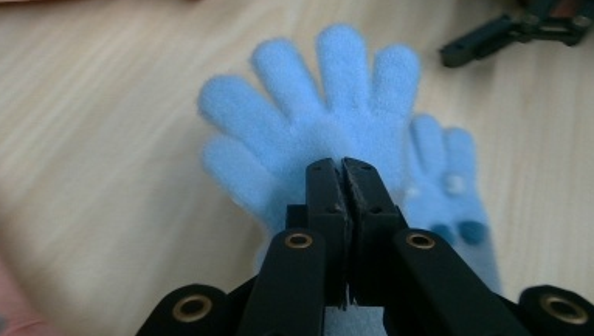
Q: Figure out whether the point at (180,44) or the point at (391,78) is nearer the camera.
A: point at (391,78)
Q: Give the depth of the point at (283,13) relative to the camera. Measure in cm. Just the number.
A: 20.7
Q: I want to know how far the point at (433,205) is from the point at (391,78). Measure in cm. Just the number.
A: 6.6
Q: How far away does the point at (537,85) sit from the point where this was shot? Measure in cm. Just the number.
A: 22.4
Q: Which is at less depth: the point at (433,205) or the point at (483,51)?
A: point at (433,205)
